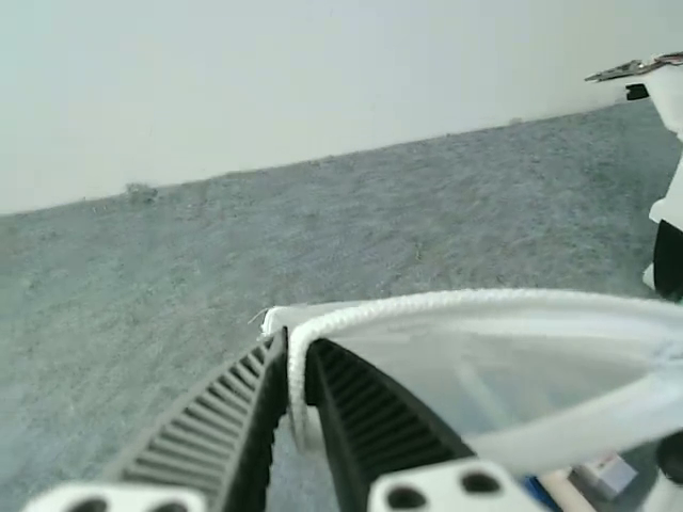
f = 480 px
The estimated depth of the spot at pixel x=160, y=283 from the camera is 39 centimeters.
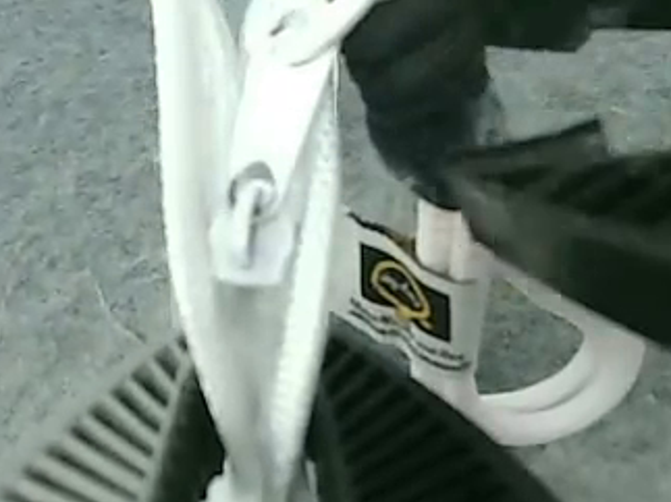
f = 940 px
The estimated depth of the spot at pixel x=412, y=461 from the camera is 10 centimeters.
